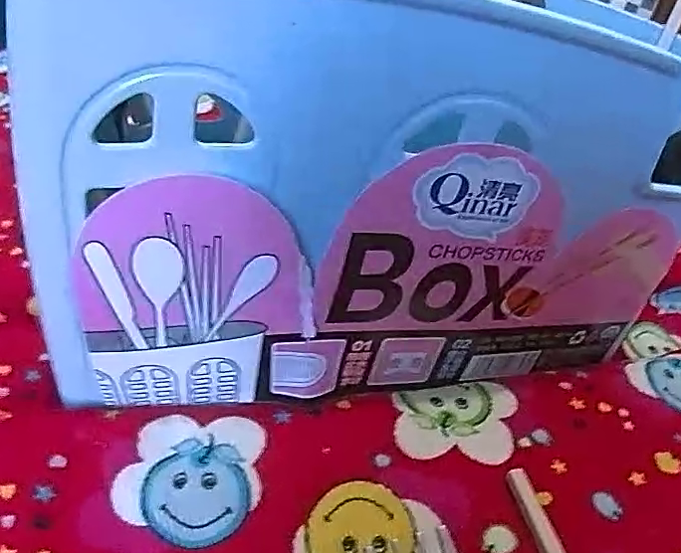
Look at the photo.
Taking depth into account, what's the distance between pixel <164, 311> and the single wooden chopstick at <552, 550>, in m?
0.107 metres.
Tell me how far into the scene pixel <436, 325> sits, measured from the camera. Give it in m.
0.160 metres.
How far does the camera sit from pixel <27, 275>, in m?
0.193 metres.
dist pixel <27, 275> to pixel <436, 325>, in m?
0.138 metres.
